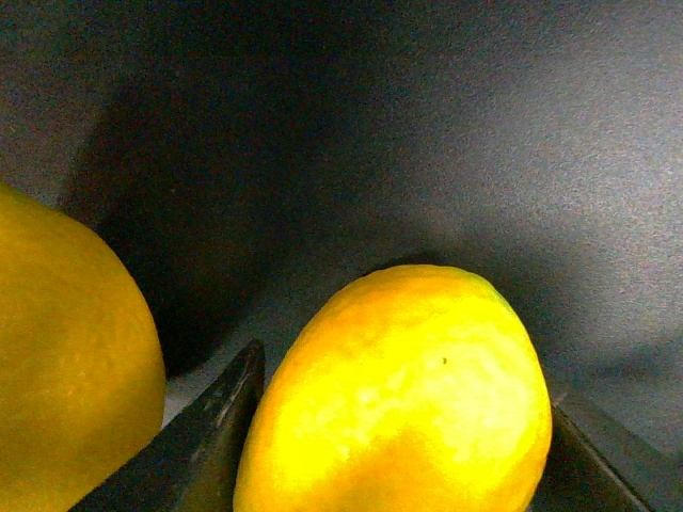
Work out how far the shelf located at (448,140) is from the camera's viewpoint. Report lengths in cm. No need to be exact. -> 9 centimeters.
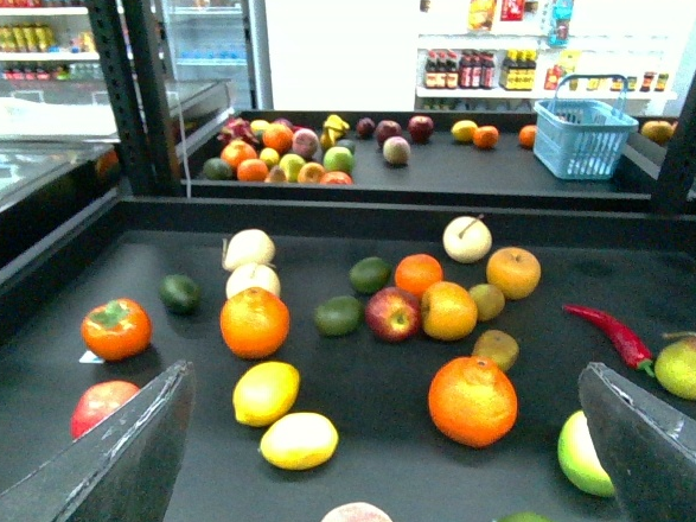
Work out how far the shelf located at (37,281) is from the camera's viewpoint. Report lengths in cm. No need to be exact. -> 79 centimeters.
